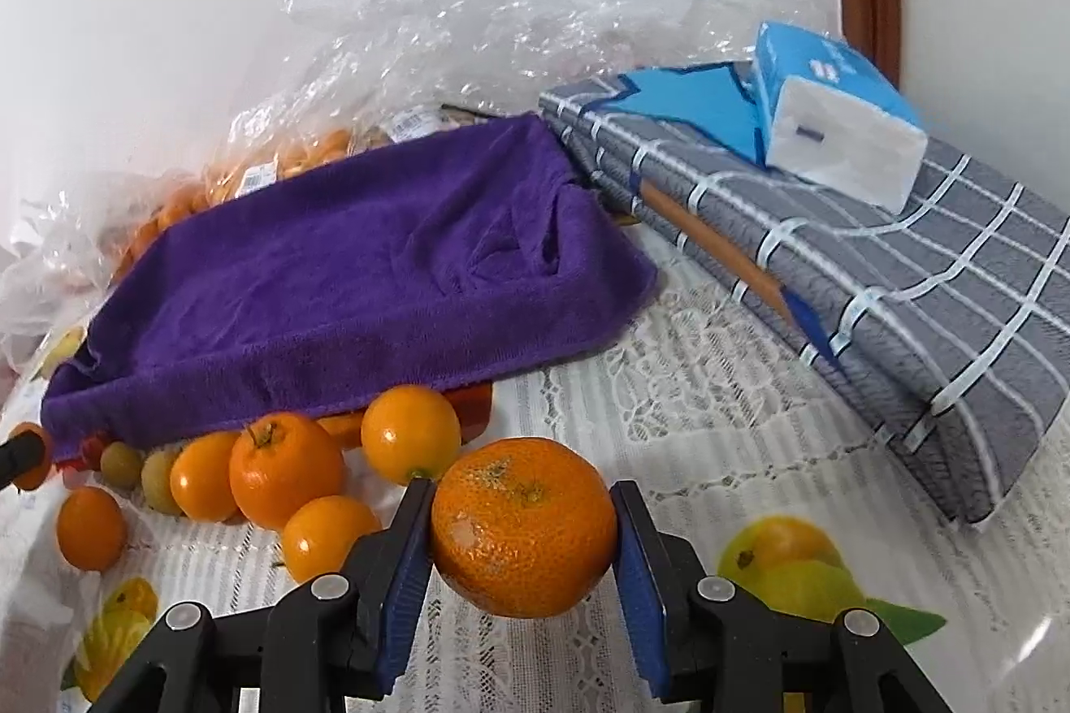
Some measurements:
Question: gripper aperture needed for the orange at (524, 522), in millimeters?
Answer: about 39mm

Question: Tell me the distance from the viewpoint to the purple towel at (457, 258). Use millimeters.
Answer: about 255mm

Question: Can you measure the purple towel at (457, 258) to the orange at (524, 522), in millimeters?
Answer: about 185mm

